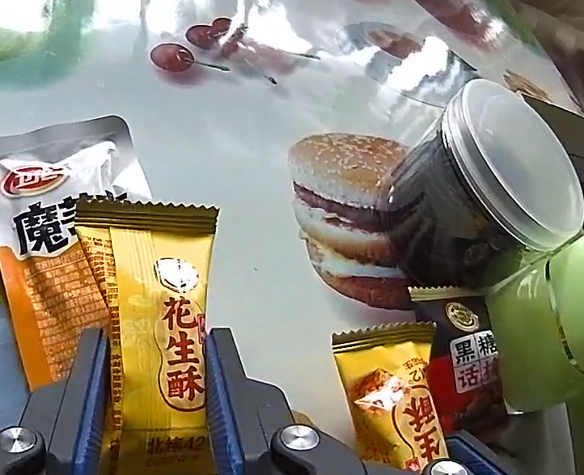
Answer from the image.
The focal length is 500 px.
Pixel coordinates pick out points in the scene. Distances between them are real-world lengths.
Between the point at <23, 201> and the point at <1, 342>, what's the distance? A string stretched from the point at <23, 201> to the point at <1, 342> would measure 0.045 m.
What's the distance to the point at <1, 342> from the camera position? In this image, the depth of the point at <1, 342> is roughly 0.117 m.
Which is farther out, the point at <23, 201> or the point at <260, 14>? Of the point at <23, 201> and the point at <260, 14>, the more remote from the camera is the point at <260, 14>.
